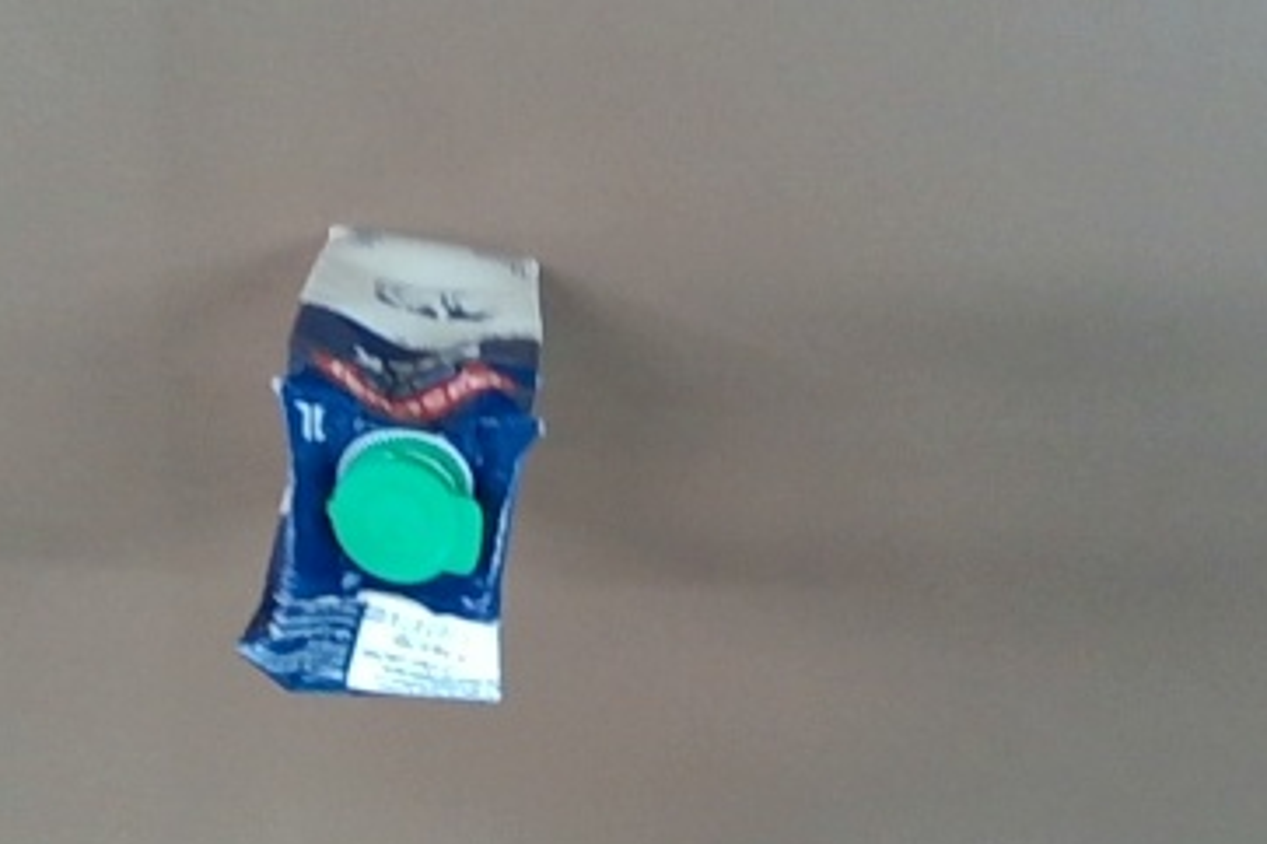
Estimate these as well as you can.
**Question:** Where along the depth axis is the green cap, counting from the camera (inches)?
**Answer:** 12.0 inches.

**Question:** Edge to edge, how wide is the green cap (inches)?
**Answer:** 1.4 inches.

